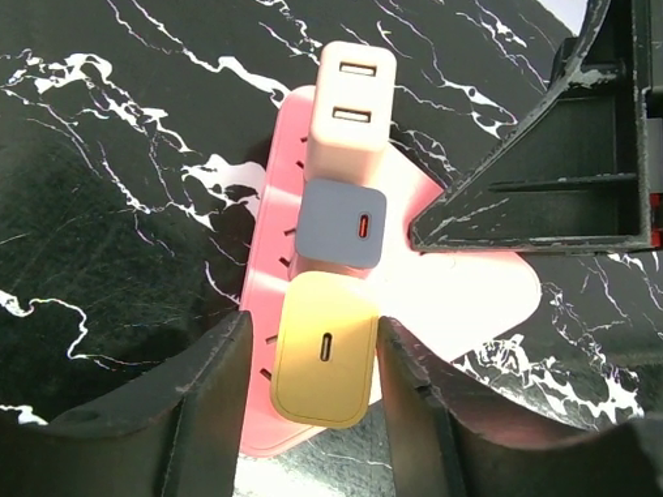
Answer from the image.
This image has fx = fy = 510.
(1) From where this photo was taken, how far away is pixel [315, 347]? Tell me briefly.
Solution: About 14.3 cm.
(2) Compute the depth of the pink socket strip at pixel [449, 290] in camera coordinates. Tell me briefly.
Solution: Approximately 19.9 cm.
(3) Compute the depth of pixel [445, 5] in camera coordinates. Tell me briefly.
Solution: 32.4 cm or so.
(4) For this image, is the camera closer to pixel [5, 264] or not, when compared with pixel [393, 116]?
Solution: Yes.
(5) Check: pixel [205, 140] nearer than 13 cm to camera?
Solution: No.
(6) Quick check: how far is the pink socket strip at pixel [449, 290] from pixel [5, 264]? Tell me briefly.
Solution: About 16.4 cm apart.
